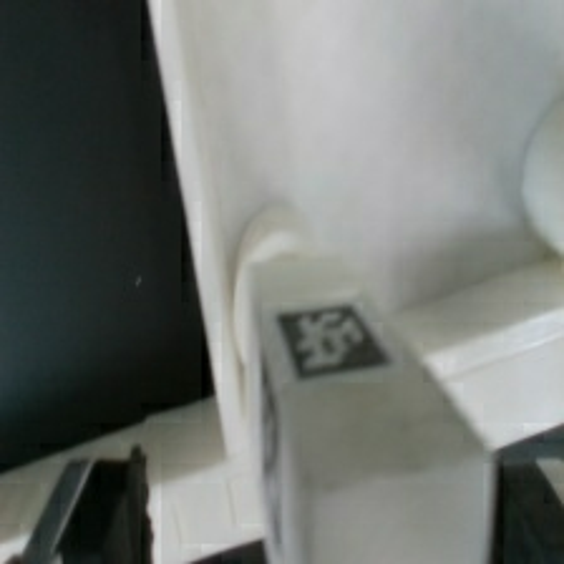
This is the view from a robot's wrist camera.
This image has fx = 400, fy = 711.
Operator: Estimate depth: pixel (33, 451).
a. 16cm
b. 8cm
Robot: a.
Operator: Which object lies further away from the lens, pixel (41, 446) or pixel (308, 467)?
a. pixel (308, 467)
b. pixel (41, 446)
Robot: b.
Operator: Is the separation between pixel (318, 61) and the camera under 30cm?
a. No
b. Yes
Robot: b.
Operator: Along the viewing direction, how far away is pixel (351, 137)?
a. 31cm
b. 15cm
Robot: b.
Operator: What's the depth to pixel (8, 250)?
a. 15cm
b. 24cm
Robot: a.
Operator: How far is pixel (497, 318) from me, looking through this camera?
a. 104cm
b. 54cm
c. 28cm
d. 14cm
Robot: d.
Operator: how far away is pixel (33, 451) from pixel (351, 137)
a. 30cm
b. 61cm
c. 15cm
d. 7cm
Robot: c.
